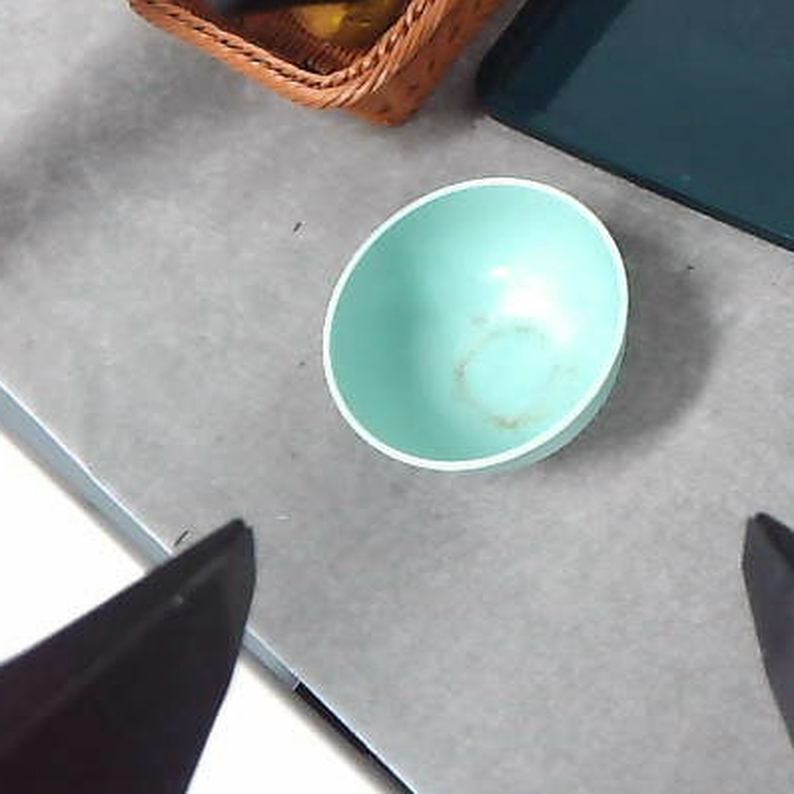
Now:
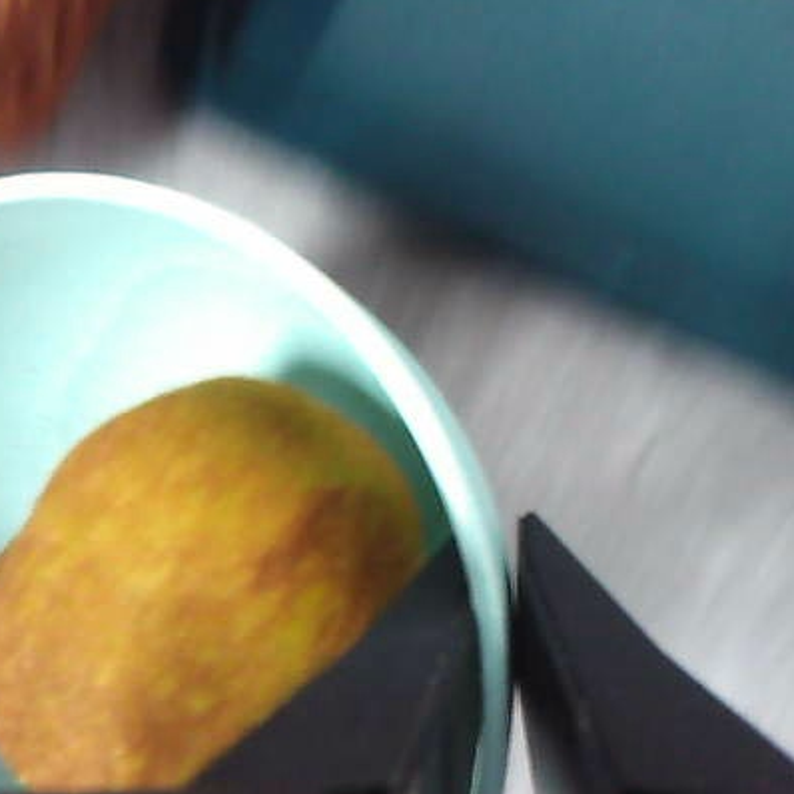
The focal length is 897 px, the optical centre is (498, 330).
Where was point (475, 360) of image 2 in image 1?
[615, 219]
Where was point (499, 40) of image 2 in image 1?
[652, 74]
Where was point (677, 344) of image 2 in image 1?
[719, 214]
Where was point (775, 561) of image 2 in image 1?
[754, 317]
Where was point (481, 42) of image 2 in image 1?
[642, 74]
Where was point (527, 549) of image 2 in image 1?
on the gripper
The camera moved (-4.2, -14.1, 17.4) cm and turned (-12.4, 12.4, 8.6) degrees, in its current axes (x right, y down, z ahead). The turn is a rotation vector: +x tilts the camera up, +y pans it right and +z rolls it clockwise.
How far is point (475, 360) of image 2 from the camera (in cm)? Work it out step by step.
Match in image 1: (615, 219)
Lens distortion: small
Without the rotation = (615, 219) rotated by (12.4, -12.4, -8.6) degrees = (387, 11)
Disparity in y = 11 - 360 = -349 px
Pixels from centre = 11 - 330 = -319 px
Depth = (focal length * move down - pixels from centre * move ahead) / disparity = (897 * (-14.1) - (-319) * 17.4) / (-349) = (-12647.7 - (-5550.6)) / (-349) = -7097.1 / (-349) = 20.3 cm
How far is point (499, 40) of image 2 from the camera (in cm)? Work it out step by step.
Match in image 1: (652, 74)
Lens distortion: small
Without the rotation = (652, 74) rotated by (12.4, -12.4, -8.6) degrees = (403, -157)
Disparity in y = -157 - 40 = -197 px
Pixels from centre = -157 - 330 = -487 px
Depth = (focal length * move down - pixels from centre * move ahead) / disparity = (897 * (-14.1) - (-487) * 17.4) / (-197) = (-12647.7 - (-8473.8)) / (-197) = -4173.9 / (-197) = 21.2 cm
